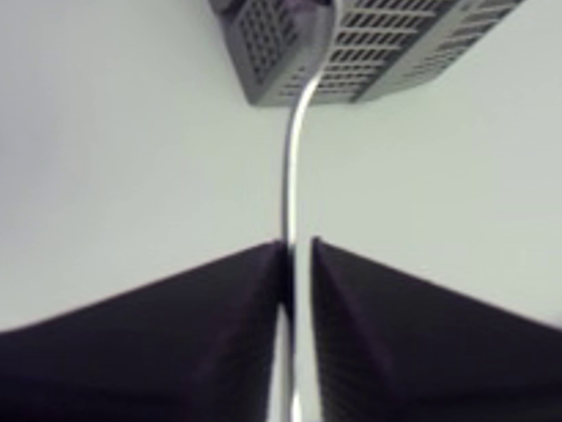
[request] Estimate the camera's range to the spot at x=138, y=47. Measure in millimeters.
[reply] 319mm
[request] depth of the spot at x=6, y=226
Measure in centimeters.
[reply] 25.7cm
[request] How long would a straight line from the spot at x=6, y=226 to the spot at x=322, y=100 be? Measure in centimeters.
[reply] 18.7cm
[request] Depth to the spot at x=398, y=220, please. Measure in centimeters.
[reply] 35.1cm
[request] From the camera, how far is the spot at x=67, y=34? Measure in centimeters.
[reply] 30.2cm
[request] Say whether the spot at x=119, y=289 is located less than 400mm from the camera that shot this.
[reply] yes
